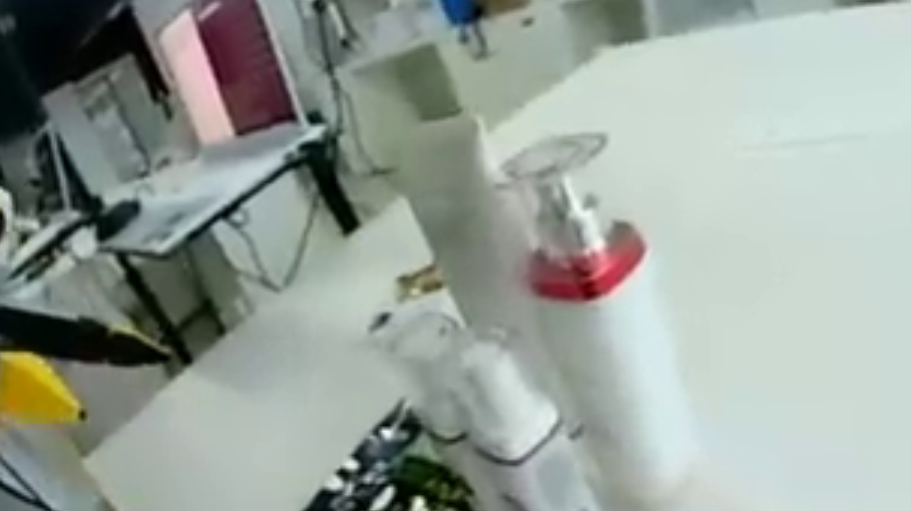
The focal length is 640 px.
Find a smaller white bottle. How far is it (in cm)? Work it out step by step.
Pixel: (533, 464)
Edges: (484, 478), (568, 436)
Size in the image = √((568 - 484)² + (478 - 436)²) = 94 px
Real size ≈ 3.4 cm
Depth = focal length × real size / size in the image = 640 × 3.4 / 94 = 23.1 cm
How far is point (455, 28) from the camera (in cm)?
308.1
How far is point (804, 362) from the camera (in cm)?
30.7
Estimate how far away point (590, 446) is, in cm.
26.3
